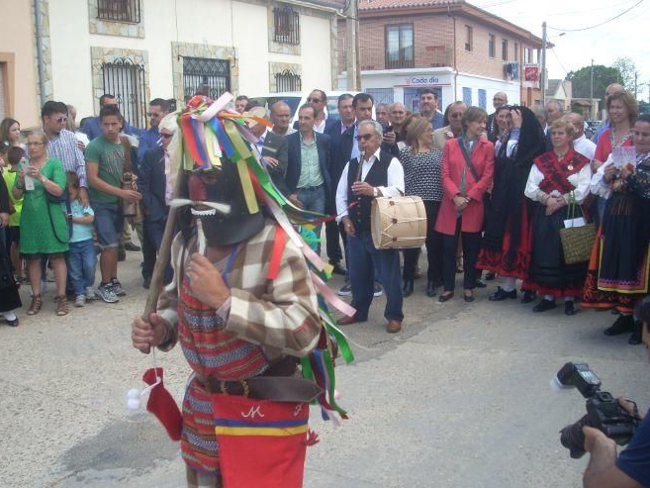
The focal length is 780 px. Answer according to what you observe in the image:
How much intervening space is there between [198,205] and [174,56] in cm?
1771

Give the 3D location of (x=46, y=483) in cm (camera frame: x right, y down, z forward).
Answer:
(-145, 124, 404)

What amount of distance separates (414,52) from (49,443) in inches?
1368

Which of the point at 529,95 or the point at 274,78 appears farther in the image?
the point at 529,95

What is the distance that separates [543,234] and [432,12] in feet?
103

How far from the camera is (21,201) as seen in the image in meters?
8.12

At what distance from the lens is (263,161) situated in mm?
2781

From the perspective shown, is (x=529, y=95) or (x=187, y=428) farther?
(x=529, y=95)

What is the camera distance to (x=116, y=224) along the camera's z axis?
322 inches

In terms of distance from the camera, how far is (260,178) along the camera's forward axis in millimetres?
2622

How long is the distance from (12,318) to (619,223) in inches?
208

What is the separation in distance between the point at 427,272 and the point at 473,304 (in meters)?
0.78

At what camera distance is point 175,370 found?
578 centimetres

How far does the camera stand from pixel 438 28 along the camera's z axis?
36.7 meters

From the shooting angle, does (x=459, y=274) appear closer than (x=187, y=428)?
No

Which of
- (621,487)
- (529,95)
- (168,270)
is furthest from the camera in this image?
(529,95)

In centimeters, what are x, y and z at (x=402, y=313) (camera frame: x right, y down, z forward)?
(67, 60, 673)

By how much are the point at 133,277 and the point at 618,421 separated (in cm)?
730

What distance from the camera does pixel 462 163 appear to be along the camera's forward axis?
7.58 meters

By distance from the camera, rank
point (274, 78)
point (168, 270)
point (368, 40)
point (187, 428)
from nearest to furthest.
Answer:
point (187, 428), point (168, 270), point (274, 78), point (368, 40)

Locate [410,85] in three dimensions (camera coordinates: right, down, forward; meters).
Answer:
(3.99, -7.41, 36.51)

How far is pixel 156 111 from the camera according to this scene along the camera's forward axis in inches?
348

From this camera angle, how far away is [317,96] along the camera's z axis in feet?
31.2
